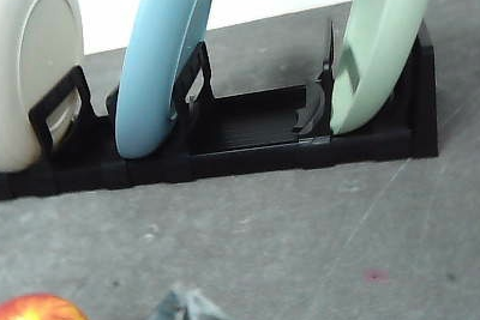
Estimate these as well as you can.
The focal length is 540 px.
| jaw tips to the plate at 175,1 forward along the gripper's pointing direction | 10.1 inches. |
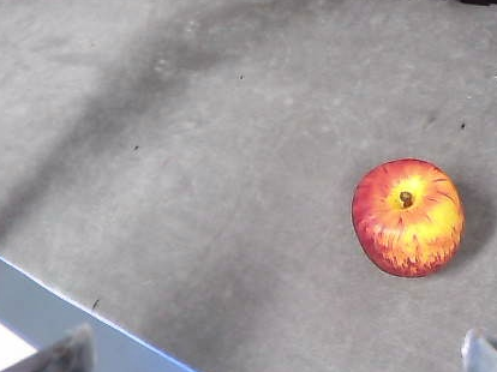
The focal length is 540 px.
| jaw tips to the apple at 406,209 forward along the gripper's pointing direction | 7.9 inches. |
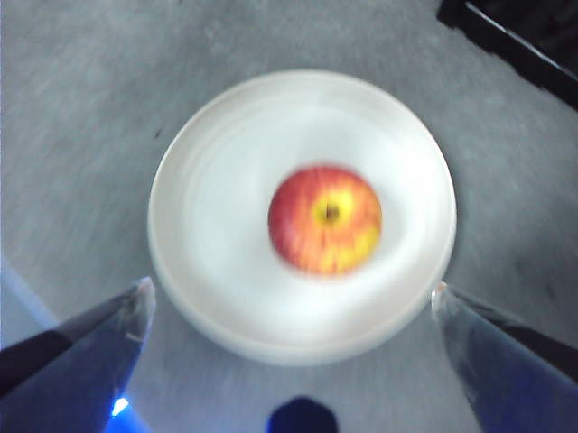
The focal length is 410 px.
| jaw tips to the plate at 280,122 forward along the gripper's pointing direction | 7.9 inches. |
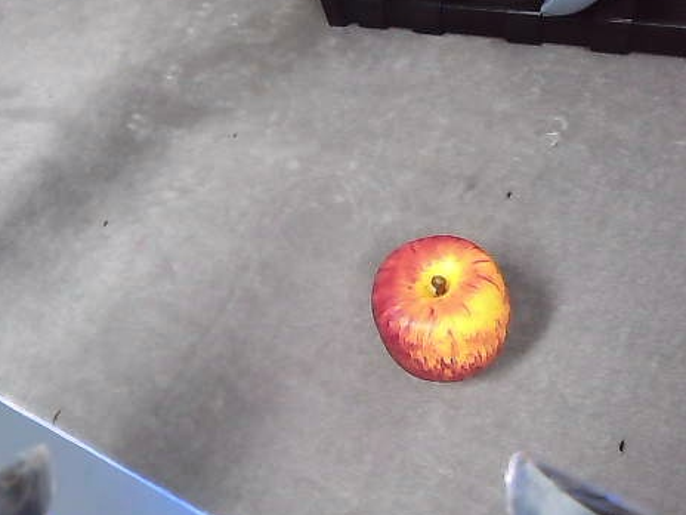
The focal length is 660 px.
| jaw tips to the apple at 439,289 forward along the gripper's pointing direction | 8.1 inches. |
